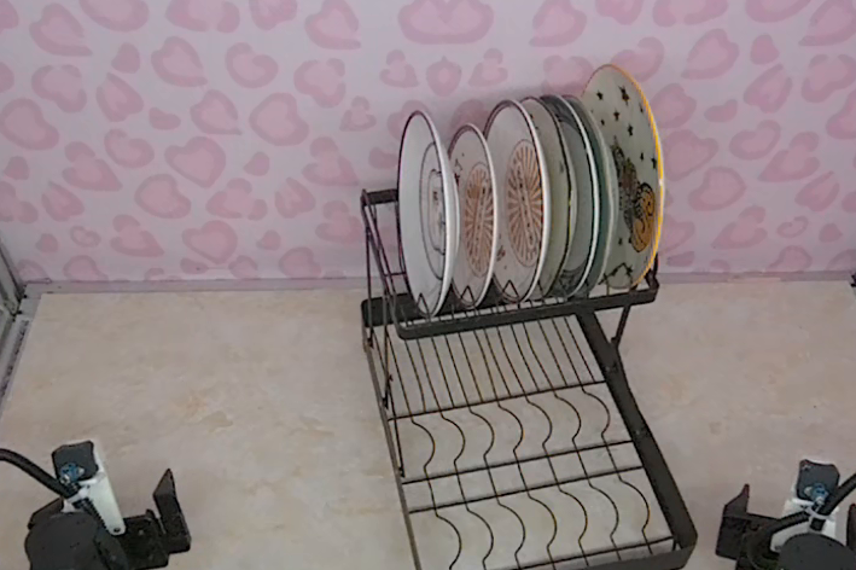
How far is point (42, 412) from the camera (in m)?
1.119
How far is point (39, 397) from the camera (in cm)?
113.0
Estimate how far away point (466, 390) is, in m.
1.085
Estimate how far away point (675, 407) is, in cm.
109.9
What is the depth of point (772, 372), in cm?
113.6
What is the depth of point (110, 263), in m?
1.245
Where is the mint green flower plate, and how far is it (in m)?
(587, 261), 0.841 m
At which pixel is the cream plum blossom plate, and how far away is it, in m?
(554, 267), 0.837 m
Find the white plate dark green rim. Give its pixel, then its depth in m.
(583, 259), 0.840 m
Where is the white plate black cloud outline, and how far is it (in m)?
(419, 224), 0.947 m
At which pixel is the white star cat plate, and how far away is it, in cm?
(640, 208), 86.8 cm
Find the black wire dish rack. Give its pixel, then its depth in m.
(531, 458), 1.030 m
